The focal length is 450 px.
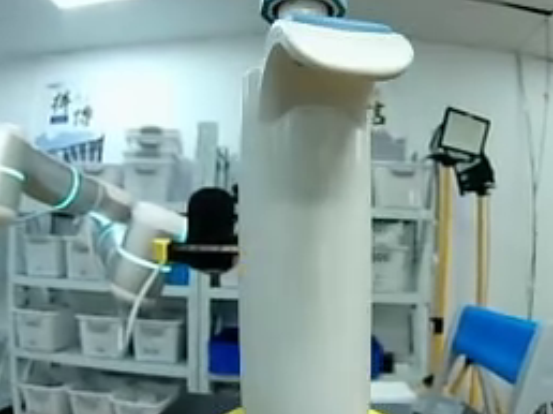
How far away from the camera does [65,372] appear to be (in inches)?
97.57

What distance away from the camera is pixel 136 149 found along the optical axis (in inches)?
94.18

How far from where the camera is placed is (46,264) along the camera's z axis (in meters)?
2.349

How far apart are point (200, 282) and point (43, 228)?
4.384ft

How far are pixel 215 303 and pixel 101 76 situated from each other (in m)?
1.817

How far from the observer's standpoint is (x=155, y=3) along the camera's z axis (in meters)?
2.566

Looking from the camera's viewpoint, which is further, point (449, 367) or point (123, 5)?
point (123, 5)

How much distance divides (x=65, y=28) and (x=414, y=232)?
2.701 m

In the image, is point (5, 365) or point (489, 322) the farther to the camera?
point (5, 365)

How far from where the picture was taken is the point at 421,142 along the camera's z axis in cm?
276.0

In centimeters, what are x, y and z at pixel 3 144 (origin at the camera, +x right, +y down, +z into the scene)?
(-49.6, -12.3, 71.1)

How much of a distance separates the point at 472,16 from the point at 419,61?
0.506m

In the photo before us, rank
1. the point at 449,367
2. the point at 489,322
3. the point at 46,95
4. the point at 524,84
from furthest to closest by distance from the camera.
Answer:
the point at 46,95
the point at 524,84
the point at 449,367
the point at 489,322

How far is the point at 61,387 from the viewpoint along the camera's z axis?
7.080 ft

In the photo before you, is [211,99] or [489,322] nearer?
[489,322]

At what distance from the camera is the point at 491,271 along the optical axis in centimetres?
259.0

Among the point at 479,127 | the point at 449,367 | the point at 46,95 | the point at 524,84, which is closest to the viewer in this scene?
the point at 449,367

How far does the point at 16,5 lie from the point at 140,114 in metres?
1.192

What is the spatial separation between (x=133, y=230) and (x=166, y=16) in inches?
95.05

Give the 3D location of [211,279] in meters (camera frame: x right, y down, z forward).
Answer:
(-0.335, 0.366, 2.268)

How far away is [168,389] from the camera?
2371mm

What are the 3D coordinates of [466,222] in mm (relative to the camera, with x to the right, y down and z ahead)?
(1171, 77, 2634)

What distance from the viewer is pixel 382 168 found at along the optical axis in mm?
2223
